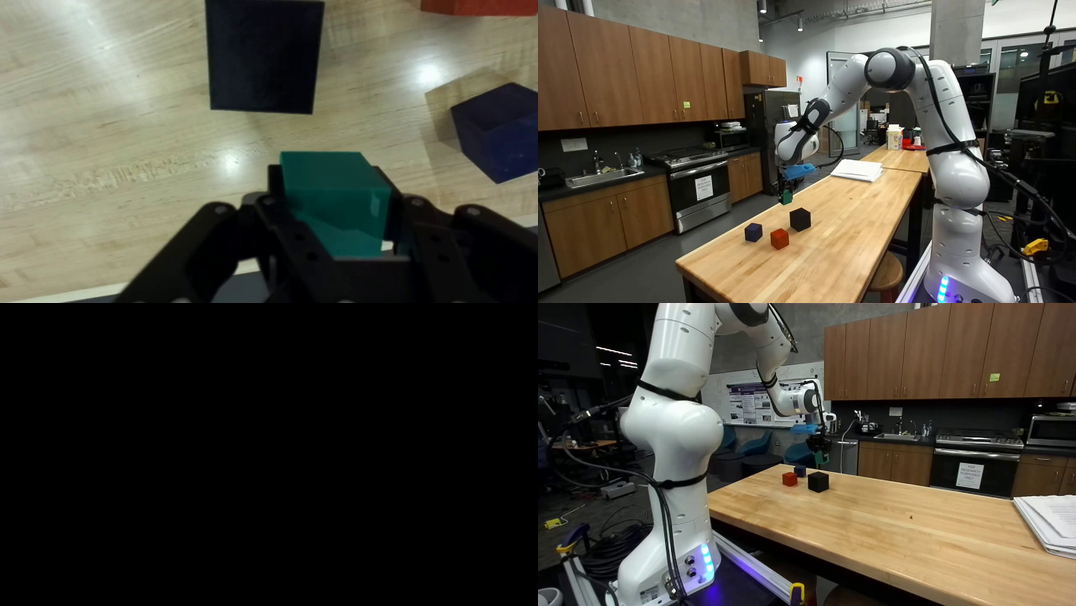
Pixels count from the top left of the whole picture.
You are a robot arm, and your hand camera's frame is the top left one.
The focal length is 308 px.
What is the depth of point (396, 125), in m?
0.28
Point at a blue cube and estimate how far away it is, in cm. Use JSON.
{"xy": [500, 130], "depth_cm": 21.4}
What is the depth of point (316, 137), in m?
0.28
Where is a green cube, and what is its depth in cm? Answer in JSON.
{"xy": [336, 201], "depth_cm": 13.3}
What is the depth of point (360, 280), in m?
0.09
